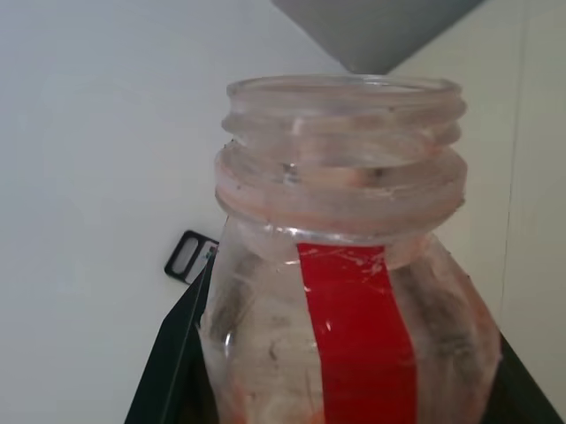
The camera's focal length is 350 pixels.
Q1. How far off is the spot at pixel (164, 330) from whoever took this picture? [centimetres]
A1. 7.2

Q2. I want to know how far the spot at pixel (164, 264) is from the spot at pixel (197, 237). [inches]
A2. 2.6

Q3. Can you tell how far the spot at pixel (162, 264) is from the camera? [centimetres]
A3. 53.7

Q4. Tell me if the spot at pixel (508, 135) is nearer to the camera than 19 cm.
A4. no

